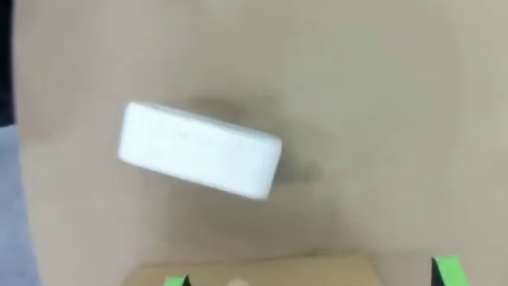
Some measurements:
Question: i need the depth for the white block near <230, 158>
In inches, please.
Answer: 13.5

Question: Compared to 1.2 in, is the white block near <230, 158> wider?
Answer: Yes

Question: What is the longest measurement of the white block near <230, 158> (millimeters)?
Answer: 132

